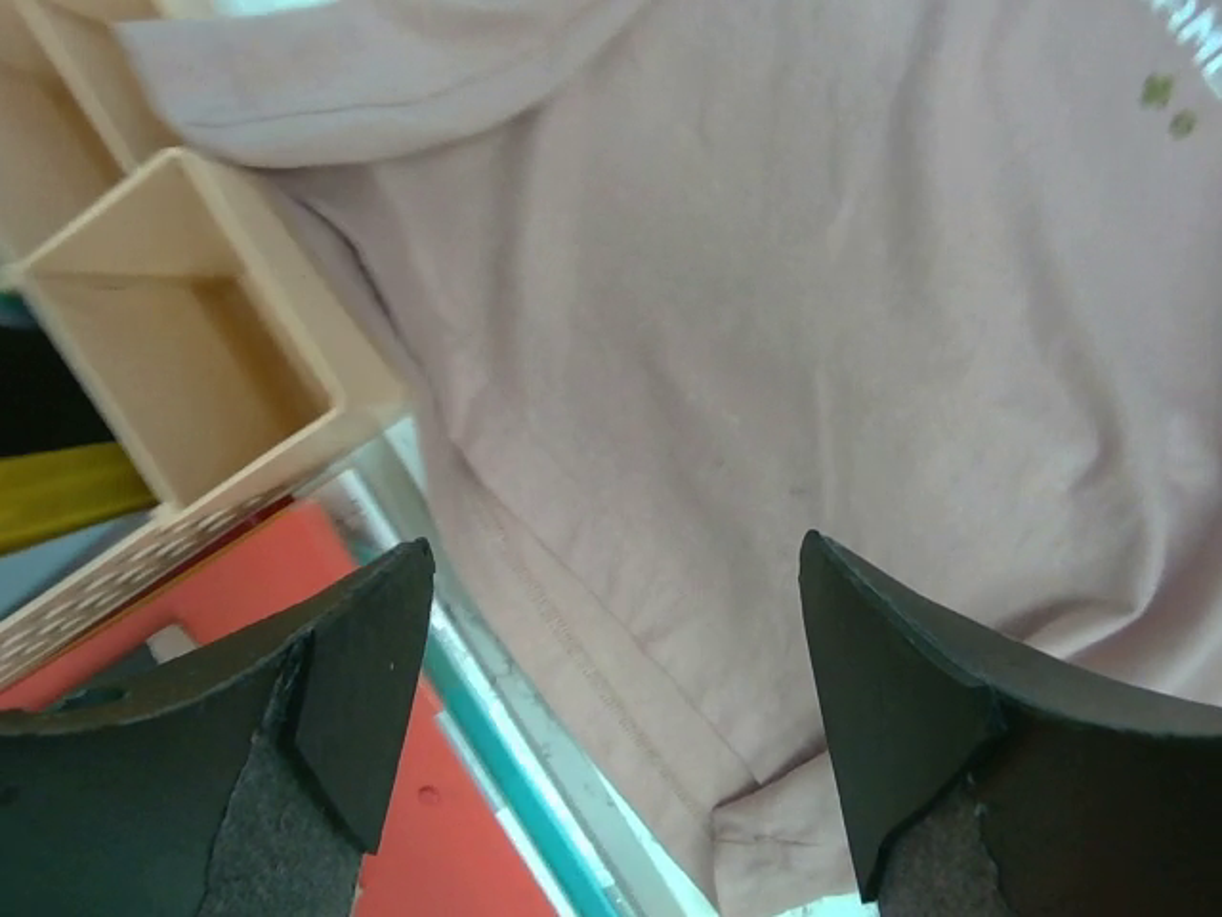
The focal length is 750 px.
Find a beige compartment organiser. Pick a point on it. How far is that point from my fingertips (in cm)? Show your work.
Where the fingertips would meet: at (613, 555), depth ≈ 14.9 cm
Beige compartment organiser: at (218, 354), depth ≈ 27.1 cm
Forward = object depth − fingertip depth = 27.1 − 14.9 = 12.2 cm
Right of the fingertips ≈ -14.5 cm
Down from the fingertips ≈ -5.8 cm
Straight-line distance = √(forward² + right² + down²) = √(12.2² + (-14.5)² + (-5.8)²) = 19.8 cm
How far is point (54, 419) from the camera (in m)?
0.21
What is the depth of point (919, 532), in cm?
28.1
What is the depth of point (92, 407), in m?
0.22
